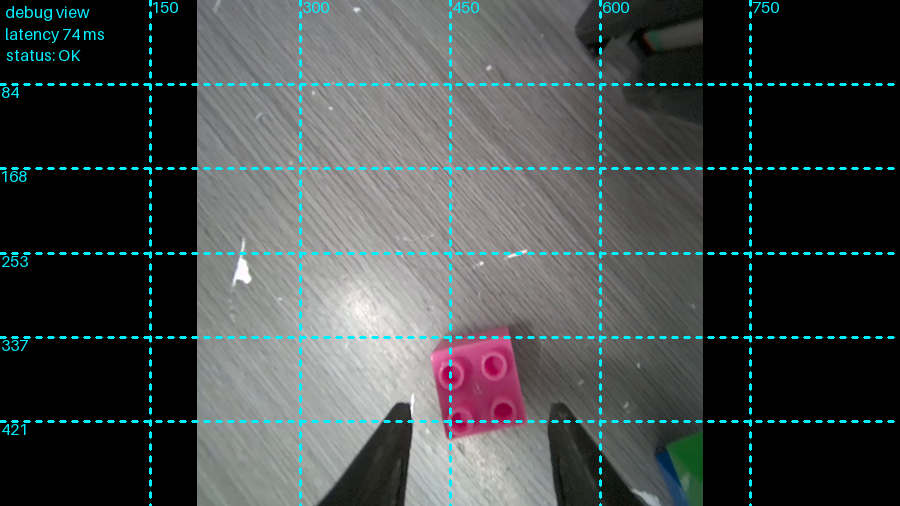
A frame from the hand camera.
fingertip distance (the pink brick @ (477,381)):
1.3 cm.
